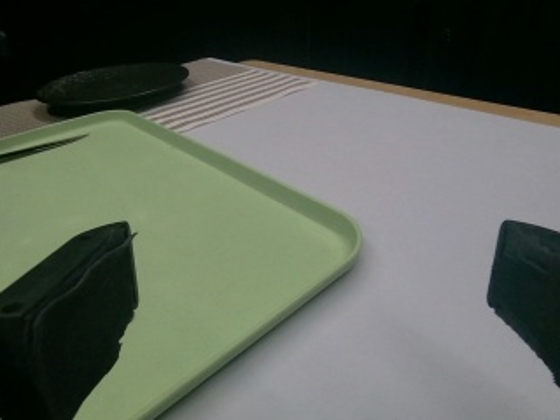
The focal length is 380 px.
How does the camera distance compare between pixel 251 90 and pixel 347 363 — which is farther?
pixel 251 90

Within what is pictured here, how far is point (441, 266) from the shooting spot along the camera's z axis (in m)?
0.220

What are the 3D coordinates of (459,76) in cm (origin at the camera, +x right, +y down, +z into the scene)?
(70.5, -52.7, 149.1)

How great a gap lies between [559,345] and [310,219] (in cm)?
18.9

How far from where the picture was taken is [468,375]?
0.533 ft

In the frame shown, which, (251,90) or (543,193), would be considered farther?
(251,90)

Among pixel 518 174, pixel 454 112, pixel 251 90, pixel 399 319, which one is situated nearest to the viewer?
pixel 399 319

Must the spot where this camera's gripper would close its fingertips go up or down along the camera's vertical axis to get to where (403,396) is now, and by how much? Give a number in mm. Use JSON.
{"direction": "down", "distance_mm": 70}

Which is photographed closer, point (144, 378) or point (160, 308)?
point (144, 378)

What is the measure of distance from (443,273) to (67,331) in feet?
0.658

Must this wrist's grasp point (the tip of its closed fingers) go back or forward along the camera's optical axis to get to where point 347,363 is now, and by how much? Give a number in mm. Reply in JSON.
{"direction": "forward", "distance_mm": 58}

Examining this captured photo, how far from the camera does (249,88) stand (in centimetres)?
54.9

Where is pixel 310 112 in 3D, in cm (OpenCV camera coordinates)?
(3.6, -11.4, 44.8)

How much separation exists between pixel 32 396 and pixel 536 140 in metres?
0.420

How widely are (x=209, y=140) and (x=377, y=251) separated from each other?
229 millimetres

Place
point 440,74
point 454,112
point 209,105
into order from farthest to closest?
point 440,74 > point 209,105 > point 454,112

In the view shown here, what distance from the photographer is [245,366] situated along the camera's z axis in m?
0.171

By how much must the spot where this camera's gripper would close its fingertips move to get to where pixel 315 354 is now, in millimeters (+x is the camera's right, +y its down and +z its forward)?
(8, 60, 63)

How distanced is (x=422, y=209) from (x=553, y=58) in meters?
1.498

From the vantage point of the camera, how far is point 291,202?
26.9 cm

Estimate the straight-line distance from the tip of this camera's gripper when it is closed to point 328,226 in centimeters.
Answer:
13.6

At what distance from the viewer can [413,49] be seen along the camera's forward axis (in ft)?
4.884

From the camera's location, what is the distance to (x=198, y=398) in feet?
0.521

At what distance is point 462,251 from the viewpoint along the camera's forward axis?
0.758ft

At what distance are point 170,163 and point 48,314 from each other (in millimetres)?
298

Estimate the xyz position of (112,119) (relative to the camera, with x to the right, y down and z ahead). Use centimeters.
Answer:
(-19.8, -10.7, 44.9)

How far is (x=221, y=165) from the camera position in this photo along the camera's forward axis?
0.323 metres
